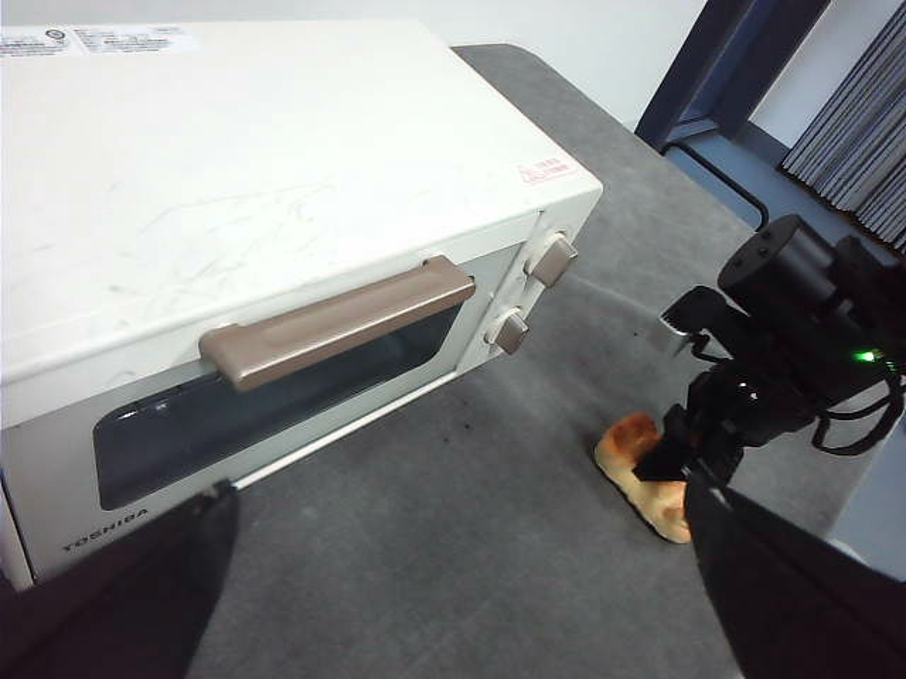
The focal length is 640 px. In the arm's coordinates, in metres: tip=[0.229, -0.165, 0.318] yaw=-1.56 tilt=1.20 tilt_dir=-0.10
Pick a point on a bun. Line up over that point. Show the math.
Bun: pixel (617, 456)
Going straight down, the gripper lands: below the image
Offset right in the image ≈ 0.206 m
Offset up in the image ≈ 0.249 m
Image right, in the arm's axes = (cos(yaw), sin(yaw)) = (cos(-1.56), sin(-1.56)) = (0.011, -1.000)
Image up, in the arm's axes = (-sin(yaw), cos(yaw)) = (1.000, 0.011)
Move = offset right × image right + offset up × image up = 0.206 × (0.011, -1.000) + 0.249 × (1.000, 0.011) = (0.251, -0.203) m
New position = tip + move = (0.229, -0.165) + (0.251, -0.203) = (0.480, -0.368) m
Distance to move = √(0.251² + (-0.203)²) = 0.323 m
Lined up already (within 0.02 m)? 0.323 ≥ 0.02, so no
